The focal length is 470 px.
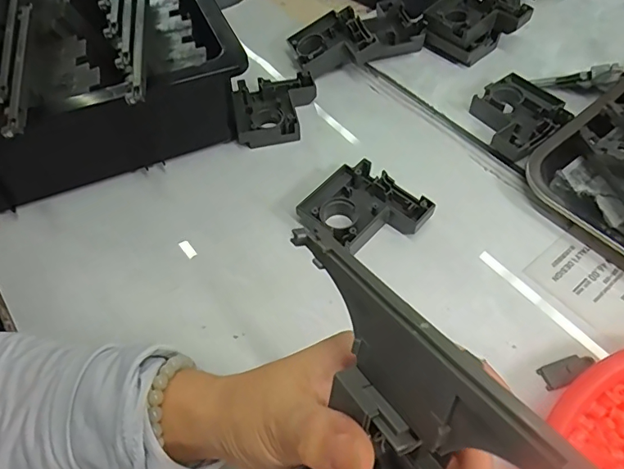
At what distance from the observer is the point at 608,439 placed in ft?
0.869

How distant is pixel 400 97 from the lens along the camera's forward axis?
475 mm

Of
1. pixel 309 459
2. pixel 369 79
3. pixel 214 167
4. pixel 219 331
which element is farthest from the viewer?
pixel 369 79

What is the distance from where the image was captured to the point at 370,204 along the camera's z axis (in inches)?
15.68

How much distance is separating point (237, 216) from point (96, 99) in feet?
0.449

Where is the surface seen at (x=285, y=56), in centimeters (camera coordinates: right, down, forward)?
(-3.0, -20.2, 53.4)

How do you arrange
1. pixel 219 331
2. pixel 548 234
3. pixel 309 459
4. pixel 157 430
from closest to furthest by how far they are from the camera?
pixel 309 459 < pixel 157 430 < pixel 219 331 < pixel 548 234

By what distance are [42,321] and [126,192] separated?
0.414ft

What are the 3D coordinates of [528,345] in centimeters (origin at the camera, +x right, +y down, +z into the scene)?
(14.9, 7.6, 32.3)

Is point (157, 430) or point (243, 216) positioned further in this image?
point (243, 216)

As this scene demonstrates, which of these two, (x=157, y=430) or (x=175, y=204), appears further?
(x=175, y=204)

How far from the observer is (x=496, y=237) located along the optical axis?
37.6 cm

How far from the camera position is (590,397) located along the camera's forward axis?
0.272m

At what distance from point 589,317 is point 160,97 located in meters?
0.362

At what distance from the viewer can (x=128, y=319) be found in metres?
0.347

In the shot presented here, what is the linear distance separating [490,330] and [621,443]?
97 millimetres

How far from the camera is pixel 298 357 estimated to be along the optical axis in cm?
21.4

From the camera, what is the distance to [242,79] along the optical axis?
460 millimetres

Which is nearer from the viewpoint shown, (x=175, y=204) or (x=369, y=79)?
(x=175, y=204)

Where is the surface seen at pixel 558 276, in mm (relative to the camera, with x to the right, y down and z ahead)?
(186, 32, 354)

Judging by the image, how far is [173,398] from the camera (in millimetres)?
230

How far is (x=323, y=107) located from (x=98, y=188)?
225mm

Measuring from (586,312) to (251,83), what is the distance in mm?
357
